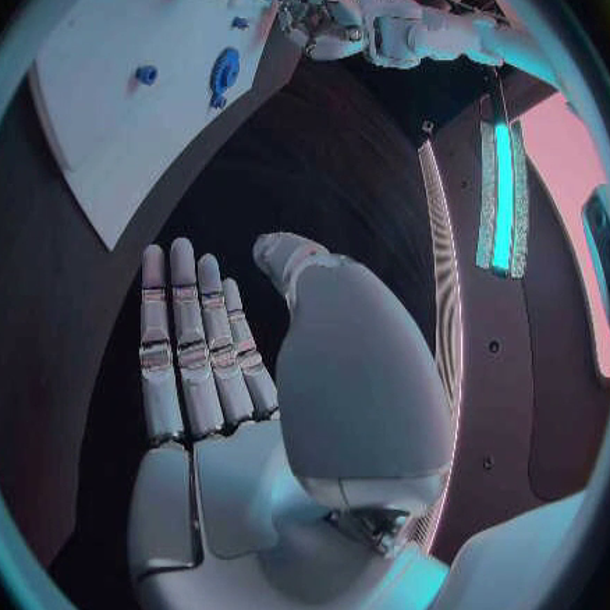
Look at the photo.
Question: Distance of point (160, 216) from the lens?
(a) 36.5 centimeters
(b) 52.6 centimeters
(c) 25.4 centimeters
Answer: c

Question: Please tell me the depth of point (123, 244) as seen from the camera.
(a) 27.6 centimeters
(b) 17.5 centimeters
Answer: b

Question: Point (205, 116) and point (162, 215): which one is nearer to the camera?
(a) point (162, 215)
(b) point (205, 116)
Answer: b

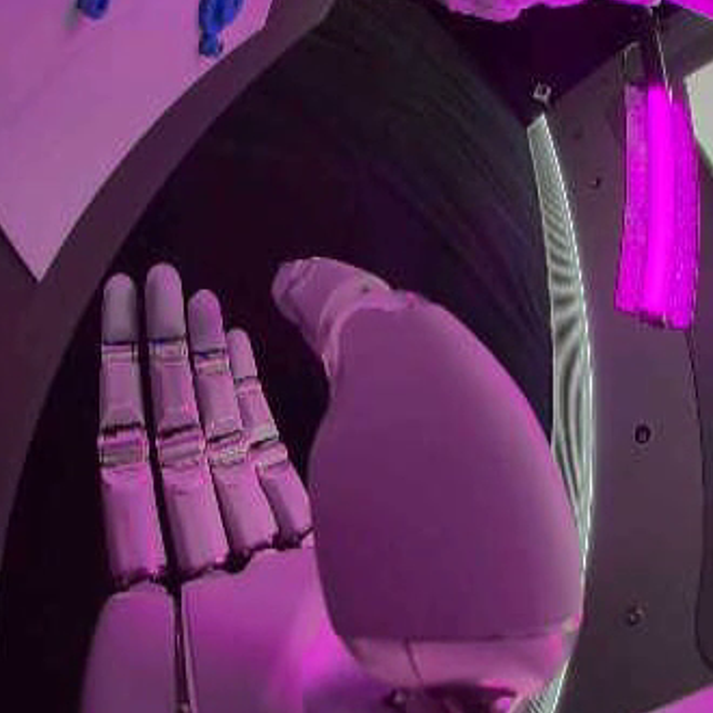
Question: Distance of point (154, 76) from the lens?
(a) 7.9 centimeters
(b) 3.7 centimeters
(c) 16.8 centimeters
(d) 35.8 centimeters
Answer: c

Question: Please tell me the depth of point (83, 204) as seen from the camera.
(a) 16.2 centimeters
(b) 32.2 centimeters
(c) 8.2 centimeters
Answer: a

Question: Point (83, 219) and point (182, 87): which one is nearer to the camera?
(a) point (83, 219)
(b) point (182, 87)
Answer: a

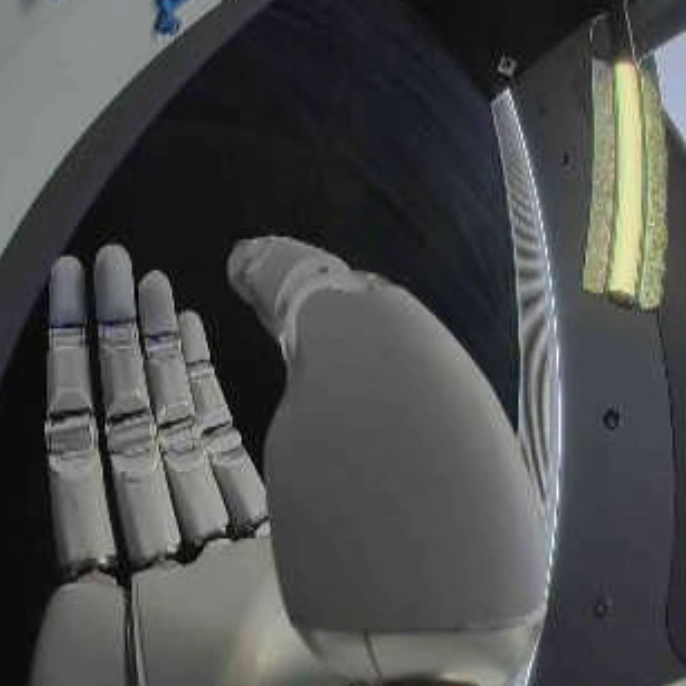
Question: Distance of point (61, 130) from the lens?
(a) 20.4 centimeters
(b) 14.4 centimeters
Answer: b

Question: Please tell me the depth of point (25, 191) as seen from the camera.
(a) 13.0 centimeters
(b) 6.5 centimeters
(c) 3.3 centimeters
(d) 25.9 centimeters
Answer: a

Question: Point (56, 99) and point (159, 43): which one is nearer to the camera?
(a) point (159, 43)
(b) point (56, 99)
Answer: b

